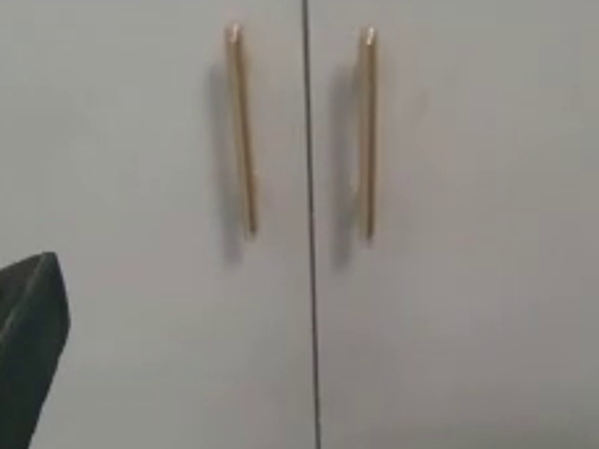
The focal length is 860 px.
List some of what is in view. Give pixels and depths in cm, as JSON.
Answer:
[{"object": "double cabinet doors", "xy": [306, 229], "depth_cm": 63.2}]

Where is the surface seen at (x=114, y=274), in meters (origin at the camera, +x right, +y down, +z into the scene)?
(-0.141, 0.039, 0.669)

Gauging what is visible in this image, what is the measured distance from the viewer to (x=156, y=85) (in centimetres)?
57.5

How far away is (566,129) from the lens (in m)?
0.57

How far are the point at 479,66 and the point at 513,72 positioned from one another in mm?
22

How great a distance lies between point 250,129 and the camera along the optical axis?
0.56 metres

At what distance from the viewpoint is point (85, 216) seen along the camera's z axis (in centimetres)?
64.0

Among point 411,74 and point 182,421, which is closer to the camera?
point 411,74

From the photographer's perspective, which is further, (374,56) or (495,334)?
(495,334)

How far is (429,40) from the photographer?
54.5 centimetres

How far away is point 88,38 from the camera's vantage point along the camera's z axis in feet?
1.84

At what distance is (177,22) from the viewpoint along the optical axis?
1.804ft

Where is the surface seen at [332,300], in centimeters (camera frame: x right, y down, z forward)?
(2.8, 6.0, 66.7)

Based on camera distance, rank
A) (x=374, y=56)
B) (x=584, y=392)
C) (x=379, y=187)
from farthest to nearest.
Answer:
(x=584, y=392) > (x=379, y=187) > (x=374, y=56)

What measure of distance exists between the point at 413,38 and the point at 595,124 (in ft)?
0.44

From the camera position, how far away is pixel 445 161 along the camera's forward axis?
59.2 centimetres

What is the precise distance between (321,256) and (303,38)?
0.17 metres

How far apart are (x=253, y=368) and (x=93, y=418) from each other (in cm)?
16.2
